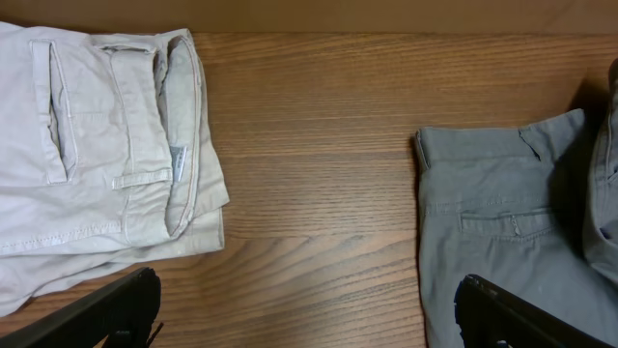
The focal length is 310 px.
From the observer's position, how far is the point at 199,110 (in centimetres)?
32.7

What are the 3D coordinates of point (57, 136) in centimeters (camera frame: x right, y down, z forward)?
(-24.8, -3.7, 30.5)

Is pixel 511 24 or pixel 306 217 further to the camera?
pixel 511 24

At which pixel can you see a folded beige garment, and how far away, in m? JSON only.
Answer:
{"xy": [98, 145], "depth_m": 0.306}

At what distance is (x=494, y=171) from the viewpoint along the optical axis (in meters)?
0.361

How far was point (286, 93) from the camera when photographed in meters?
0.373

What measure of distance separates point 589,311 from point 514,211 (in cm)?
12.0

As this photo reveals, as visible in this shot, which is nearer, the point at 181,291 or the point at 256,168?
the point at 181,291

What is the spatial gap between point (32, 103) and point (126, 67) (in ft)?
0.321

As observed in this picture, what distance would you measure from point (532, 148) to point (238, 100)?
0.346 metres

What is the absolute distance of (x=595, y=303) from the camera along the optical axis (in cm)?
32.4

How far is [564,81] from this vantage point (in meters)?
0.408

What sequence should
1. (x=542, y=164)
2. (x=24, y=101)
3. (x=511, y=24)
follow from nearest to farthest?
(x=24, y=101)
(x=542, y=164)
(x=511, y=24)

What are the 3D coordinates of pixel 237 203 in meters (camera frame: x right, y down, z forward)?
(-0.077, 0.030, 0.331)

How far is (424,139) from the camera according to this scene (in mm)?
344

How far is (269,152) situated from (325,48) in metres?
0.155

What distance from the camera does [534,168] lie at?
35.6 centimetres

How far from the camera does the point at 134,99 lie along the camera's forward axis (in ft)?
0.991
